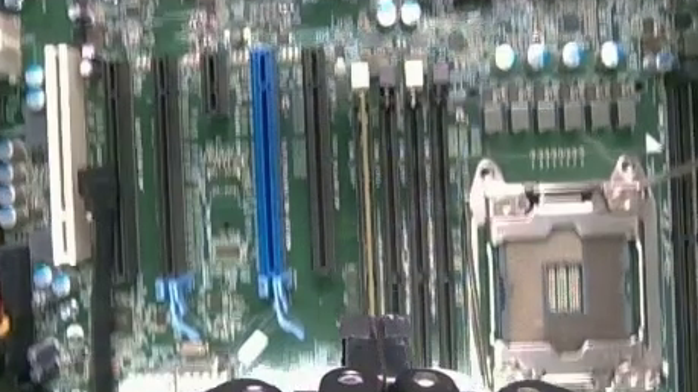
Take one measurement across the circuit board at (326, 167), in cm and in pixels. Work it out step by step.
Physical size: about 26.7 cm
Opposite edges: (24, 181), (672, 153)
Size in pixels = sqrt((672 - 24)^2 + (181 - 153)^2) = 649 px
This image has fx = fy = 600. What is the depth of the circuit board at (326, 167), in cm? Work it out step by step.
Depth = focal length * physical size / size in pixels = 600 * 26.7 / 649 = 24.7 cm
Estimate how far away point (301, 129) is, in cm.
24.6
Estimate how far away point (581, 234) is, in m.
0.24
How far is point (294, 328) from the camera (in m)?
0.23
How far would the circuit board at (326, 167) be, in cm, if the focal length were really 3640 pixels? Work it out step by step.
Depth = focal length * physical size / size in pixels = 3640 * 26.7 / 649 = 149.8 cm
